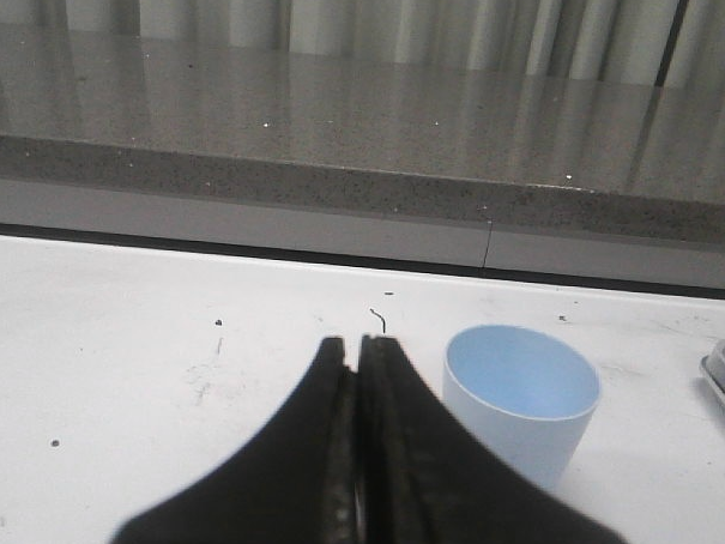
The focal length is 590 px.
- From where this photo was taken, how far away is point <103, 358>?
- ~40.3 cm
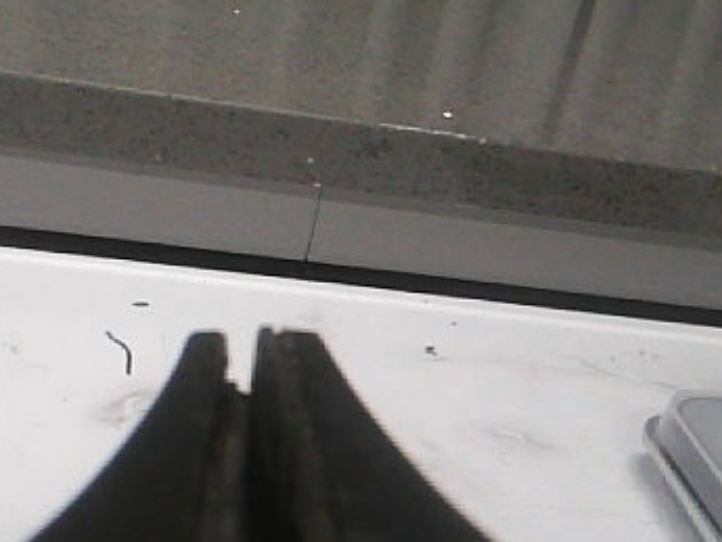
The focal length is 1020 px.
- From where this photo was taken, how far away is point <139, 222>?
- ~53.3 cm
